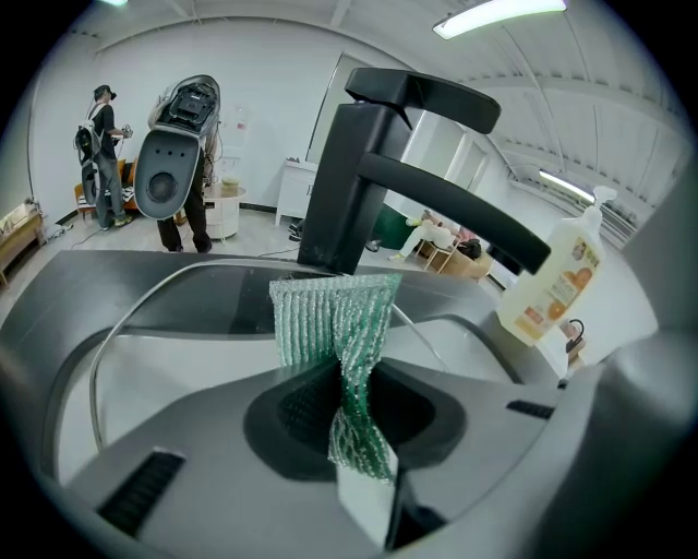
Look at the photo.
From the camera, how far is the point at x=486, y=355?
about 17.8 centimeters

More than 7 centimeters between the camera and the point at x=445, y=349?
yes

Checking: how far is the point at x=363, y=183 from my camera right now?
about 9.3 centimeters

Can you see whether the point at x=250, y=274 or the point at x=284, y=234 is farther from the camera?
the point at x=284, y=234

Is distance camera to the point at x=449, y=177 smaller than 200 centimeters?
no

